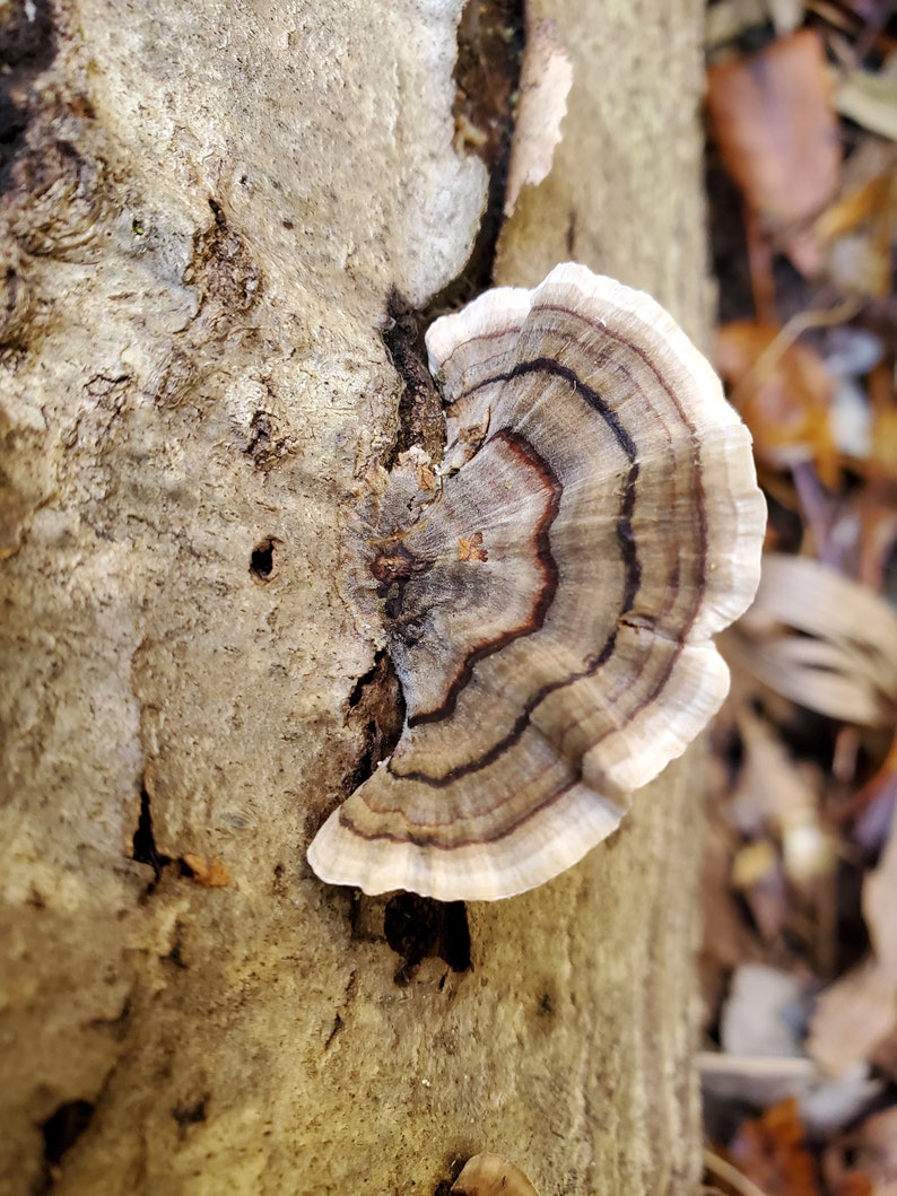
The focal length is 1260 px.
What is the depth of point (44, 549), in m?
0.10
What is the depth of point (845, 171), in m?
0.22
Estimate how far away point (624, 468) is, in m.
0.11
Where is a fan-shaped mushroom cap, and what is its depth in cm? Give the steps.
Pixel: (552, 590)
Edge pixels: (462, 896), (638, 293)
Apparent size = sqrt((638 - 462)^2 + (896 - 293)^2) = 628 px
Physical size ≈ 5.5 cm
Distance = focal length * physical size / apparent size = 1260 * 5.5 / 628 = 11.0 cm
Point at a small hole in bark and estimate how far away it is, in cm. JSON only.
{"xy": [147, 841], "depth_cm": 10.2}
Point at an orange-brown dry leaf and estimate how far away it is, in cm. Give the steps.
Pixel: (778, 137)
Edge pixels: (767, 47), (800, 268)
Apparent size = sqrt((800 - 767)^2 + (268 - 47)^2) = 223 px
Physical size ≈ 3.7 cm
Distance = focal length * physical size / apparent size = 1260 * 3.7 / 223 = 20.9 cm
